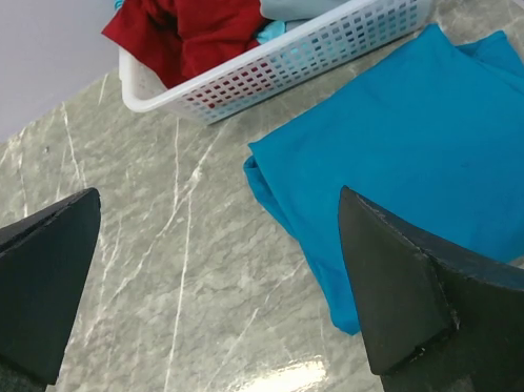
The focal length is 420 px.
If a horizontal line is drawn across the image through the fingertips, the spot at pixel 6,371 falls below it.
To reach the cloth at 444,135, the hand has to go right.
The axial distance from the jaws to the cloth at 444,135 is 143 millimetres.
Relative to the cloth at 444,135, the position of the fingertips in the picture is lower.
